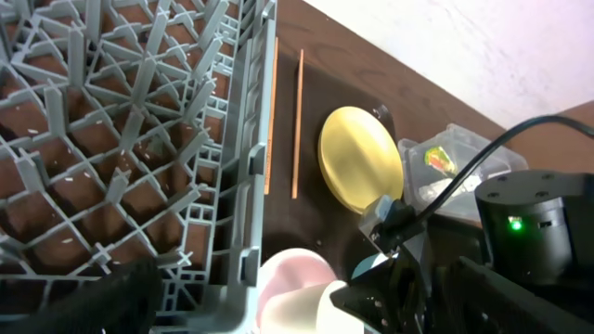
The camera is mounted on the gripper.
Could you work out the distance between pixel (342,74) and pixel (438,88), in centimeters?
About 34.7 cm.
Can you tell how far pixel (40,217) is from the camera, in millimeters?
About 248 mm.
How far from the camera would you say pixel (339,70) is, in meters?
About 0.546 m.
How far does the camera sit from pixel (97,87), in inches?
About 11.5 in.
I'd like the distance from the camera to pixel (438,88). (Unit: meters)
About 0.761 m.
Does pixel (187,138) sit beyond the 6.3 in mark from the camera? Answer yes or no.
Yes.
